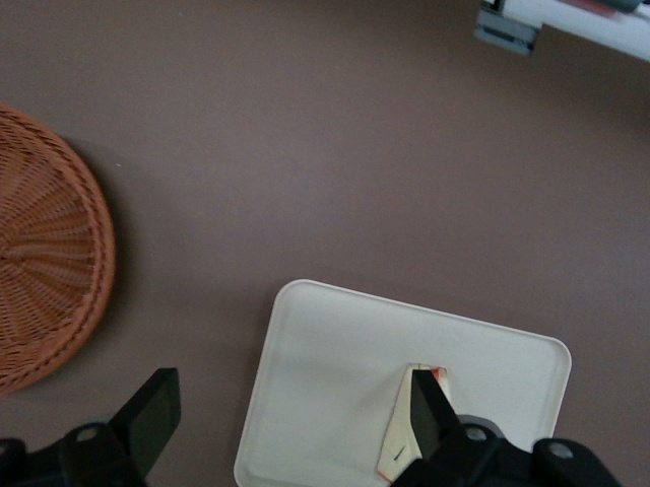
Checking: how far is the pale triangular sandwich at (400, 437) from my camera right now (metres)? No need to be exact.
0.47

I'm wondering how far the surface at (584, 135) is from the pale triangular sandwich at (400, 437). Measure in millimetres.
434

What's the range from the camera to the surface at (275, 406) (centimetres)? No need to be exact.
46

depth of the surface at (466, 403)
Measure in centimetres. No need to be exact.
48

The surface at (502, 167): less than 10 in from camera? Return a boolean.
false

